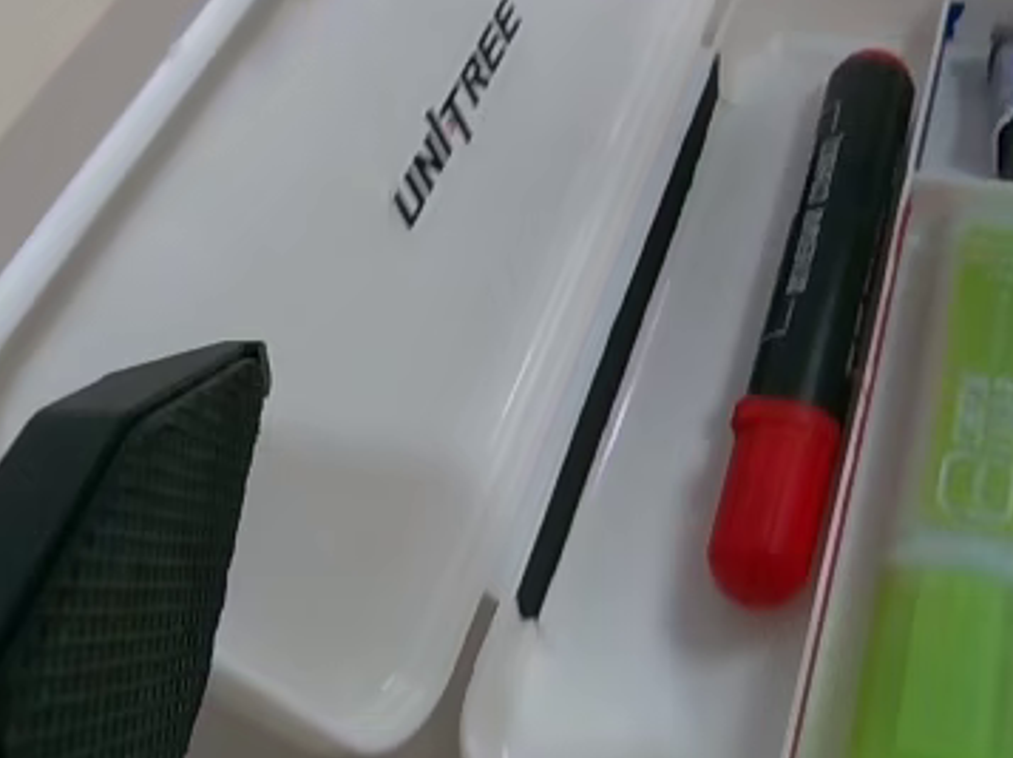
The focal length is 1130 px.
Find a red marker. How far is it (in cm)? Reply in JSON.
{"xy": [807, 322], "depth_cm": 20.8}
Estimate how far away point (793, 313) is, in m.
0.210
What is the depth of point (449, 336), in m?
0.192
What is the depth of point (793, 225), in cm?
22.7
